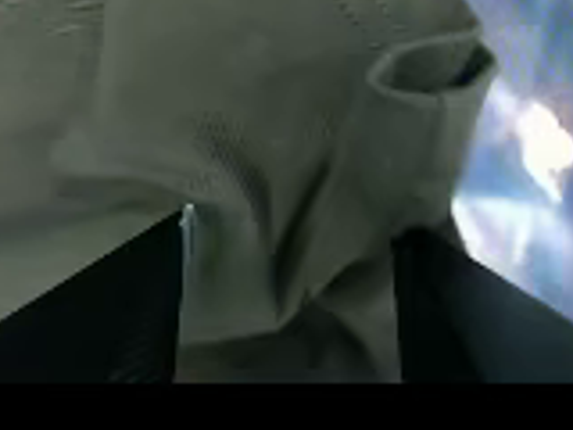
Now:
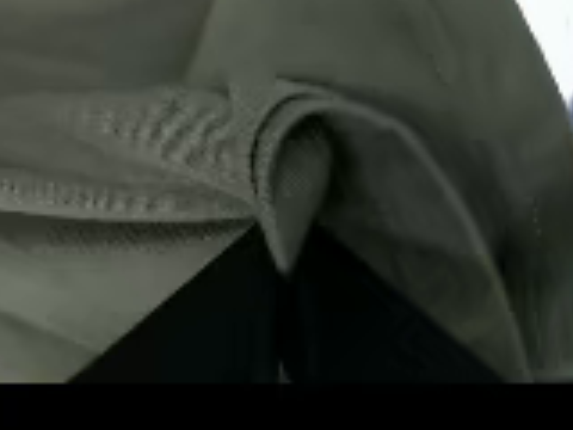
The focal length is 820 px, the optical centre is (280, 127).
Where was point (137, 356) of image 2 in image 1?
on the gripper
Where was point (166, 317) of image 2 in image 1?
on the gripper
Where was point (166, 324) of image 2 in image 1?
on the gripper
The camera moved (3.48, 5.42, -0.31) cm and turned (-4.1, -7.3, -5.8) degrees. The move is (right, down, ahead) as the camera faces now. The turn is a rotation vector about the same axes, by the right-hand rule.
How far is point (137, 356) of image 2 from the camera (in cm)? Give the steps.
In image 1: it moves with the camera, so can't triangulate
Estimated depth ≈ 12.8 cm
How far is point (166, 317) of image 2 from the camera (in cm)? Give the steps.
In image 1: it moves with the camera, so can't triangulate
Estimated depth ≈ 13.9 cm
